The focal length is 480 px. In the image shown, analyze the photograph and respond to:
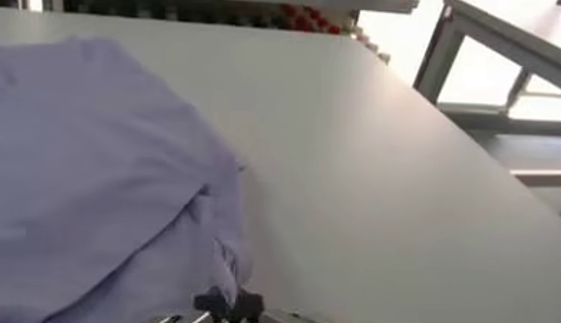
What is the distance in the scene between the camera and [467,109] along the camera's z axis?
2.455m

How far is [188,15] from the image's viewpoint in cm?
133.6

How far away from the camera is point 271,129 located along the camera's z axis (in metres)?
0.432

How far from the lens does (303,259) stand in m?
0.301

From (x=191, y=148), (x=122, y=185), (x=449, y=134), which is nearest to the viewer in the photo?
(x=122, y=185)

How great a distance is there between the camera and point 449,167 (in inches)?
17.41

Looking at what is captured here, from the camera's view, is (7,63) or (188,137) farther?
(7,63)

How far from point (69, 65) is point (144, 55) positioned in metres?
0.086

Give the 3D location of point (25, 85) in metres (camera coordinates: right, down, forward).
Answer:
(-0.226, -0.068, 0.401)

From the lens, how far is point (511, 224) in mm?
385

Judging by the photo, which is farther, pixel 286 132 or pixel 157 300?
pixel 286 132

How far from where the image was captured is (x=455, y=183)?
0.420 metres

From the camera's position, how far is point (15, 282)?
0.225 meters

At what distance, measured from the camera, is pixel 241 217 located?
0.304m

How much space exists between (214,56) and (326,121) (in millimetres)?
163

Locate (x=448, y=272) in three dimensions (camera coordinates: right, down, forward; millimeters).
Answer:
(108, 73, 322)

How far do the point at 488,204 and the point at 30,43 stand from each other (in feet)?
1.506

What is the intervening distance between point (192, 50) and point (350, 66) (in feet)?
0.634

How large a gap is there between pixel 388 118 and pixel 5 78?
14.48 inches

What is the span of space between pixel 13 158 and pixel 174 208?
123 millimetres

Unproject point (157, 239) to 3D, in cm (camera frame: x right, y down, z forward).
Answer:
(-7.4, 4.6, 27.5)

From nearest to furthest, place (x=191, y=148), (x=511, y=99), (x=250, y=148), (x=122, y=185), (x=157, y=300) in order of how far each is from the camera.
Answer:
1. (x=157, y=300)
2. (x=122, y=185)
3. (x=191, y=148)
4. (x=250, y=148)
5. (x=511, y=99)
